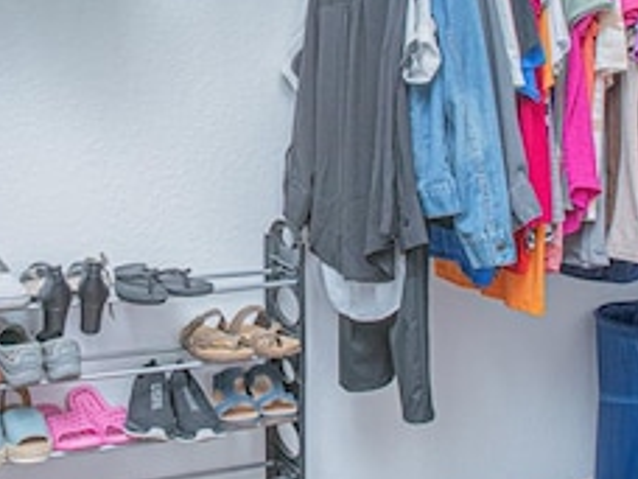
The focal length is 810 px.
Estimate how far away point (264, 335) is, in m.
1.74
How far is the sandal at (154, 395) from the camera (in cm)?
167.9
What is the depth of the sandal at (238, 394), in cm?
174.5
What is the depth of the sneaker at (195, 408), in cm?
169.3
